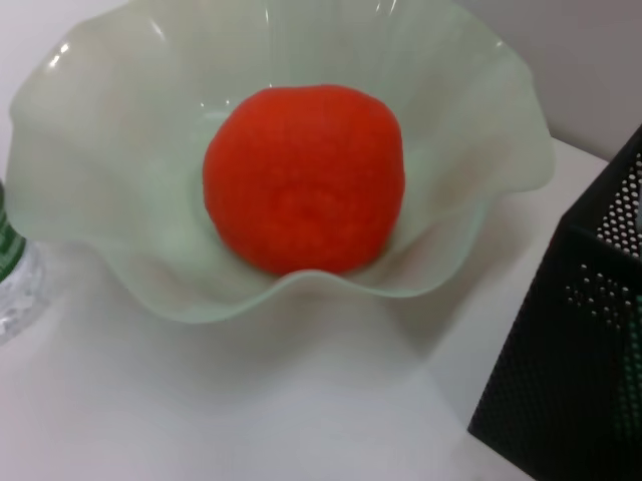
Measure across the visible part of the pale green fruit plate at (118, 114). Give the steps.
Actual span ≈ 20.3 cm
Edges: (10, 161), (553, 161)
Span in the image = 553 - 10 = 543 px
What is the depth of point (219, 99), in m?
0.322
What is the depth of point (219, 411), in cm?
21.9
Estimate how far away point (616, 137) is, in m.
0.303
